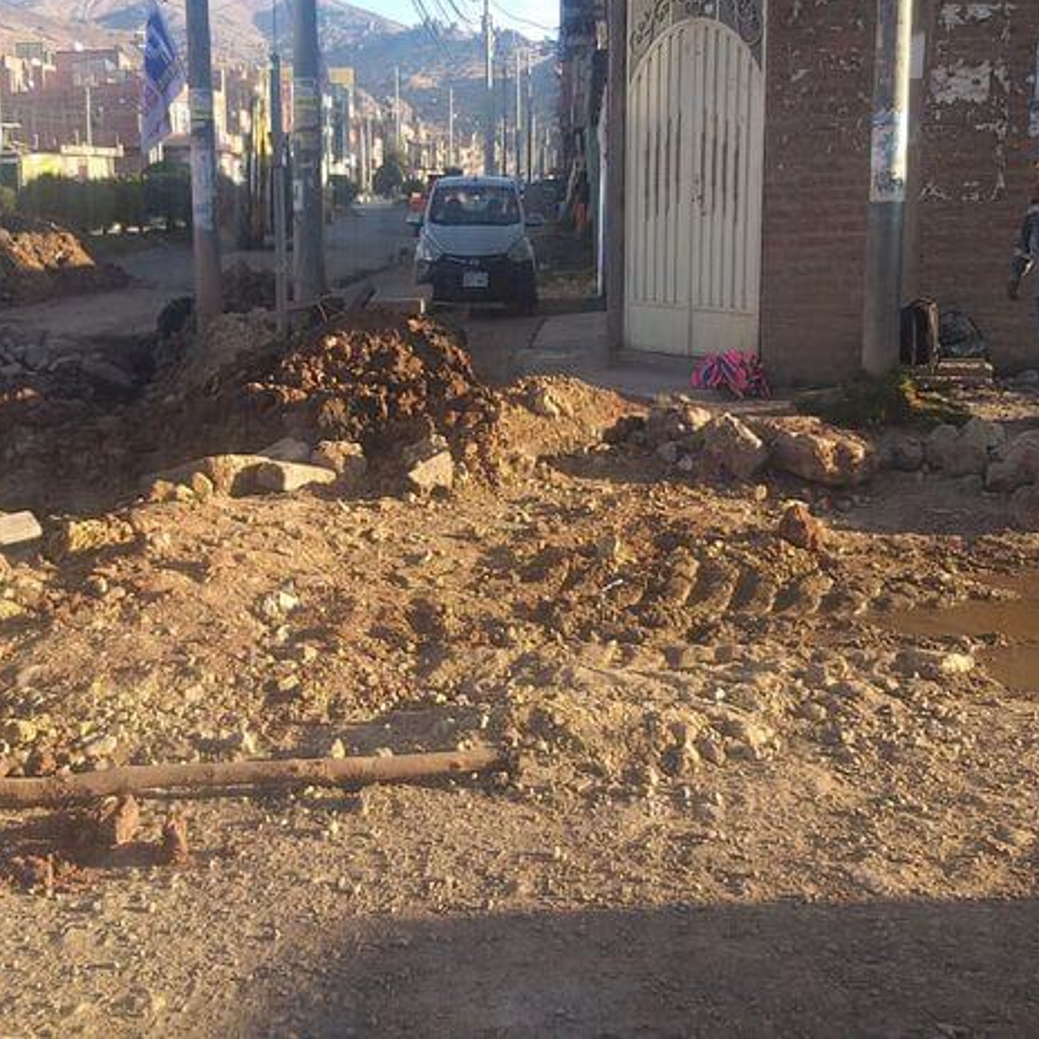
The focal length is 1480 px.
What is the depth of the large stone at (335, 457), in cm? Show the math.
Edges: (312, 459), (366, 459)
True span ~ 31.8 cm
Span in pixels = 366 - 312 = 54 px
Distance = focal length * true span / span in pixels = 1480 * 31.8 / 54 = 871.6 cm
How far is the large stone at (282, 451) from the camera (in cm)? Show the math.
Edges: (258, 453), (311, 456)
True span ~ 32.3 cm
Span in pixels = sqrt((311 - 258)**2 + (456 - 453)**2) = 53 px
Distance = focal length * true span / span in pixels = 1480 * 32.3 / 53 = 902.0 cm
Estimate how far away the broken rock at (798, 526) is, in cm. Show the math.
Edges: (801, 501), (802, 549)
True span ~ 23.4 cm
Span in pixels = sqrt((802 - 801)**2 + (549 - 501)**2) = 48 px
Distance = focal length * true span / span in pixels = 1480 * 23.4 / 48 = 721.5 cm
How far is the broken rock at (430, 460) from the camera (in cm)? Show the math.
Edges: (431, 434), (431, 492)
True span ~ 33.2 cm
Span in pixels = 492 - 434 = 58 px
Distance = focal length * true span / span in pixels = 1480 * 33.2 / 58 = 847.2 cm
